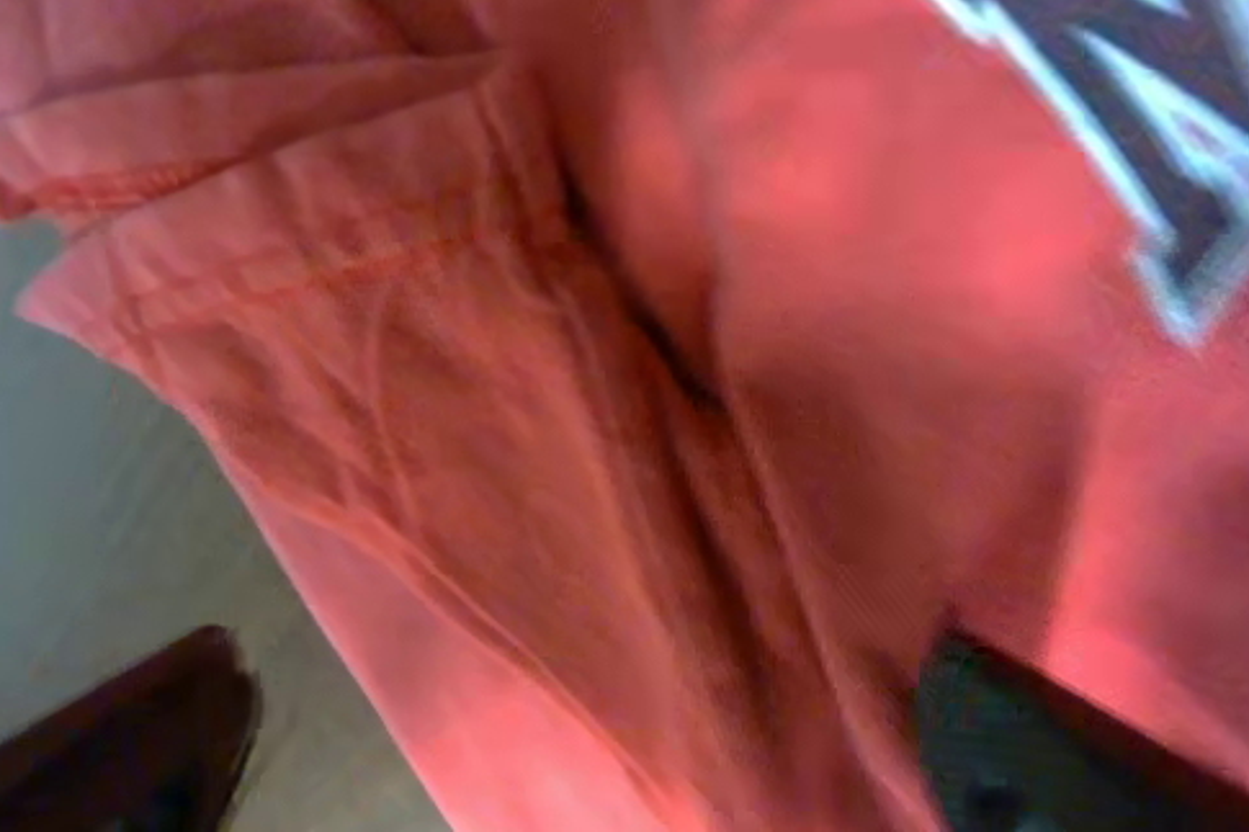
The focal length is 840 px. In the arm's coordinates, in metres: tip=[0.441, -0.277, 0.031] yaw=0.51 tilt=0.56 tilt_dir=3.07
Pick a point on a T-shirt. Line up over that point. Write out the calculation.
T-shirt: pixel (616, 343)
Where the gripper would land: (664, 596)
Offset right in the picture ≈ -0.010 m
Offset up in the picture ≈ 0.034 m
Picture right, in the arm's axes = (cos(yaw), sin(yaw)) = (cos(0.51), sin(0.51)) = (0.873, 0.488)
Picture up, in the arm's axes = (-sin(yaw), cos(yaw)) = (-0.488, 0.873)
Move = offset right · picture right + offset up · picture up = -0.010 · (0.873, 0.488) + 0.034 · (-0.488, 0.873) = (-0.025, 0.025) m
New position = tip + move = (0.441, -0.277) + (-0.025, 0.025) = (0.416, -0.252) m
Distance to move = √((-0.025)² + 0.025²) = 0.035 m
Lined up already (within 0.02 m)? 0.035 ≥ 0.02, so no
